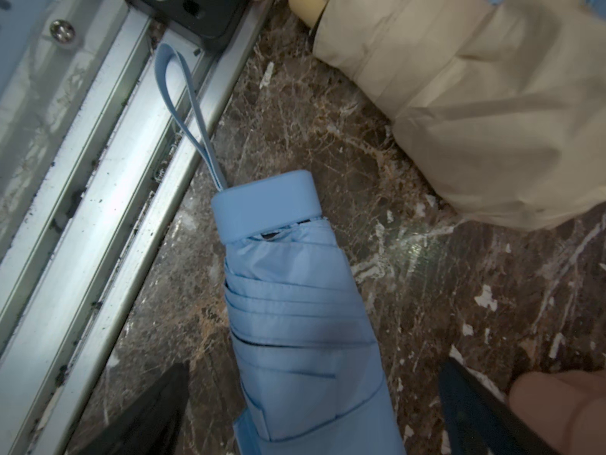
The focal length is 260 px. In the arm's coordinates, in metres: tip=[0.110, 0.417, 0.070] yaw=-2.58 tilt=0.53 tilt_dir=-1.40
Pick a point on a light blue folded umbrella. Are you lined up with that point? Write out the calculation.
Light blue folded umbrella: pixel (294, 303)
Where the gripper would land: (301, 352)
Error right in the picture ≈ -0.003 m
Error up in the picture ≈ 0.021 m
Picture right, in the arm's axes = (cos(yaw), sin(yaw)) = (cos(-2.58), sin(-2.58)) = (-0.846, -0.533)
Picture up, in the arm's axes = (-sin(yaw), cos(yaw)) = (0.533, -0.846)
Move = error right × picture right + error up × picture up = -0.003 × (-0.846, -0.533) + 0.021 × (0.533, -0.846) = (0.014, -0.016) m
Target = tip + move = (0.110, 0.417) + (0.014, -0.016) = (0.124, 0.401) m
Length of the move = √(0.014² + (-0.016)²) = 0.021 m
Lined up (within 0.02 m)? 0.021 ≥ 0.02, so no
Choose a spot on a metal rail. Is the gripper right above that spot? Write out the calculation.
Metal rail: pixel (55, 199)
Where the gripper would land: (301, 352)
Error right in the picture ≈ -0.120 m
Error up in the picture ≈ 0.067 m
Picture right, in the arm's axes = (cos(yaw), sin(yaw)) = (cos(-2.58), sin(-2.58)) = (-0.846, -0.533)
Picture up, in the arm's axes = (-sin(yaw), cos(yaw)) = (0.533, -0.846)
Move = error right × picture right + error up × picture up = -0.120 × (-0.846, -0.533) + 0.067 × (0.533, -0.846) = (0.137, 0.007) m
Target = tip + move = (0.110, 0.417) + (0.137, 0.007) = (0.247, 0.424) m
Length of the move = √(0.137² + 0.007²) = 0.137 m
Lined up (within 0.02 m)? 0.137 ≥ 0.02, so no
